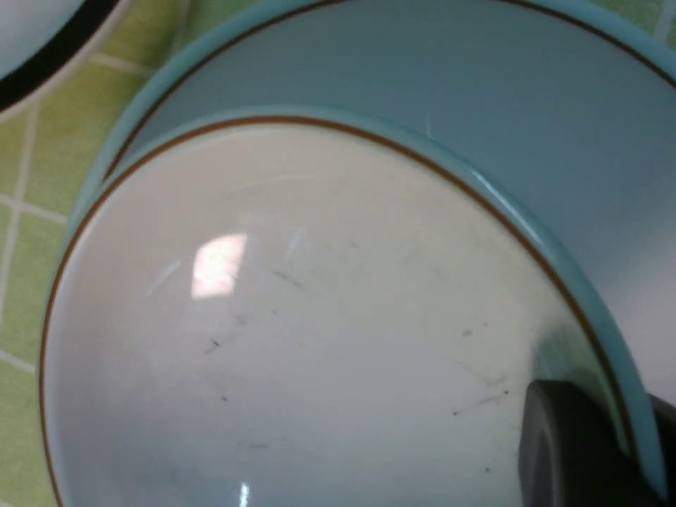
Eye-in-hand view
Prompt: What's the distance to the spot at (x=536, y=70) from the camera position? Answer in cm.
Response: around 14.2 centimeters

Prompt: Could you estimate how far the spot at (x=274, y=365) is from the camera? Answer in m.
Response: around 0.133 meters

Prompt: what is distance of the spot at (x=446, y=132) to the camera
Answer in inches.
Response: around 5.7 inches

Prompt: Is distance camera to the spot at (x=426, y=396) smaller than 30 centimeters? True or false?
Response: true

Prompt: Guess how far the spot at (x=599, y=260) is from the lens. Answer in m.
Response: around 0.142 meters

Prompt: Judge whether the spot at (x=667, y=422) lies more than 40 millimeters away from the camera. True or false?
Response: true

